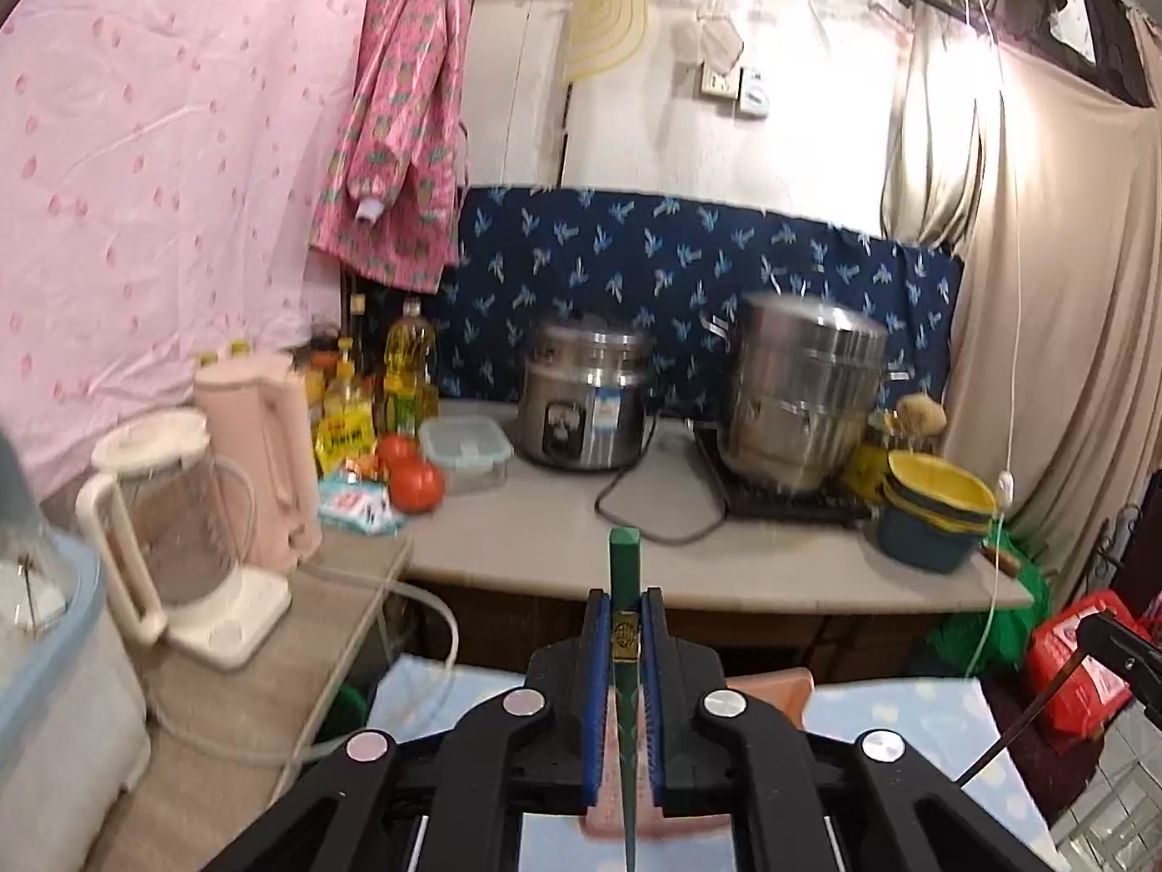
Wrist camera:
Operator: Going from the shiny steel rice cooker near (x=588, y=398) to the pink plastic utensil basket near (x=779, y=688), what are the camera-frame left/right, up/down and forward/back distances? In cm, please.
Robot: 19.0 cm to the right, 30.2 cm down, 47.5 cm back.
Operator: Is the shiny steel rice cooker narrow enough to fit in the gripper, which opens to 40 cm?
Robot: Yes.
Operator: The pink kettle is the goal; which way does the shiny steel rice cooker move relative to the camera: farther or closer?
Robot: Closer.
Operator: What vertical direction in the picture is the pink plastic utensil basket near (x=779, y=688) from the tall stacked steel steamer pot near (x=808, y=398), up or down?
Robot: Down.
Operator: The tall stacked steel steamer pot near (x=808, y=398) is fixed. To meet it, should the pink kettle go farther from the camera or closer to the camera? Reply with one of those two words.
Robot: Farther.
